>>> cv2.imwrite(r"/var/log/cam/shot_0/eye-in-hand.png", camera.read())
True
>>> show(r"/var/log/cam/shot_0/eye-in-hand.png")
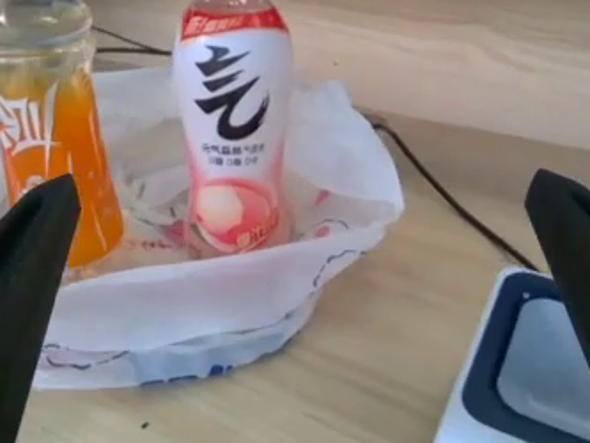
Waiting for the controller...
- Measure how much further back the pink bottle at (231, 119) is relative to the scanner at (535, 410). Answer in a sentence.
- Relative to the camera, the pink bottle at (231, 119) is deeper than the scanner at (535, 410) by 6.8 centimetres.
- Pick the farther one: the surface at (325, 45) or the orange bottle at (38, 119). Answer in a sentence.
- Measured from the camera, the farther of the surface at (325, 45) and the orange bottle at (38, 119) is the surface at (325, 45).
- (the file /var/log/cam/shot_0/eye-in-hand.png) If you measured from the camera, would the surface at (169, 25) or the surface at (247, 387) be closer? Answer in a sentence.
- Of the surface at (247, 387) and the surface at (169, 25), the one nearer the lens is the surface at (247, 387).
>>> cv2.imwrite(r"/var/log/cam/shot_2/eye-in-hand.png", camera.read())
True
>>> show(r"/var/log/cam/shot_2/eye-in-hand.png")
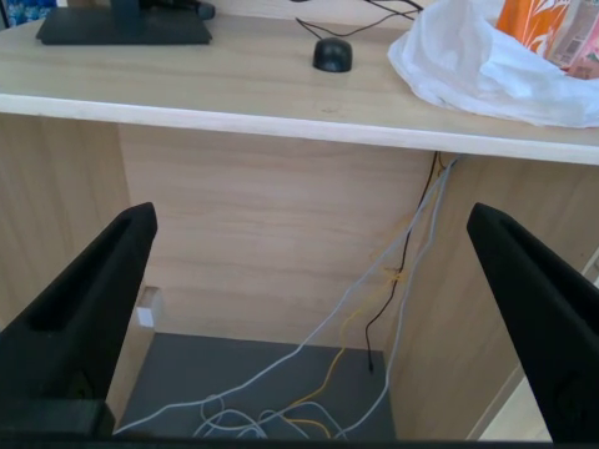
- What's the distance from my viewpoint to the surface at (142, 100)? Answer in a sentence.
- Along the camera's viewing axis, the surface at (142, 100) is 37.7 centimetres out.
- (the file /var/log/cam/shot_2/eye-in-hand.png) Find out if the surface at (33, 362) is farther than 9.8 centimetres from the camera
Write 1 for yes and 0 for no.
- 0
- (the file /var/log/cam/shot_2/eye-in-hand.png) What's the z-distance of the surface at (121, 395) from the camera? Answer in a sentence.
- The estimated depth of the surface at (121, 395) from the camera is 103.3 centimetres.
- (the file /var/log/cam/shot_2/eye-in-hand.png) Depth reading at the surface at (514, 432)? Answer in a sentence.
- Measured from the camera, the surface at (514, 432) is 67.1 centimetres away.
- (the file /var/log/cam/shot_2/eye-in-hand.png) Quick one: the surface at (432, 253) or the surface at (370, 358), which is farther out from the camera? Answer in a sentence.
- Measured from the camera, the farther of the surface at (370, 358) and the surface at (432, 253) is the surface at (370, 358).
